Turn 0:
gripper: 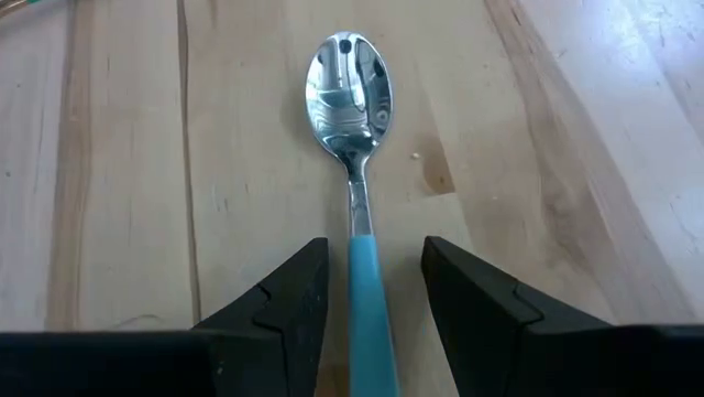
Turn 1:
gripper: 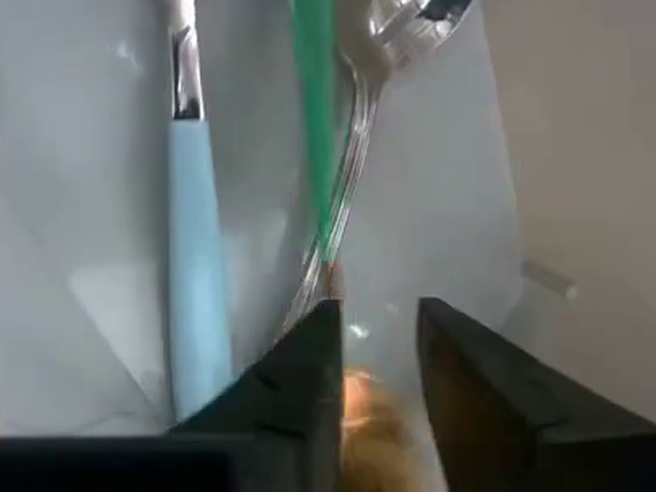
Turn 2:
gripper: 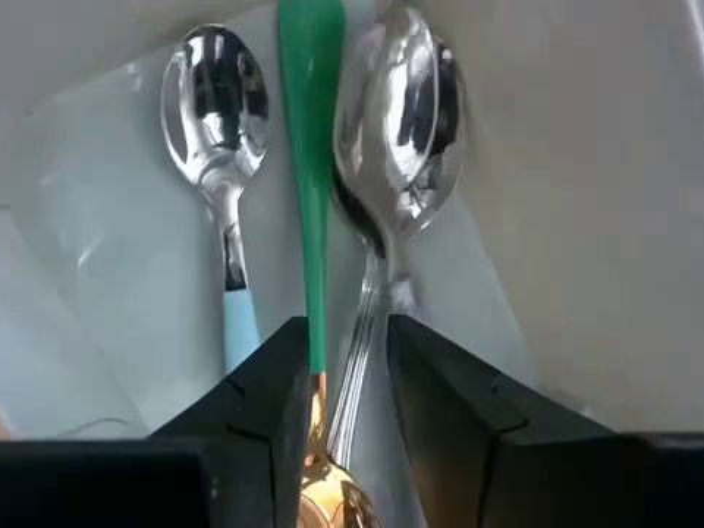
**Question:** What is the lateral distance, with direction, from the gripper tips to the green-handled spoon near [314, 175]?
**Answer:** Close to 1.1 centimetres left.

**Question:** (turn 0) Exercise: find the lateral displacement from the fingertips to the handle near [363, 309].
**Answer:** 0.7 centimetres left or so.

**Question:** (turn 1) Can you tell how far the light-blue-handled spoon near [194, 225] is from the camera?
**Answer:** 12.3 centimetres, roughly.

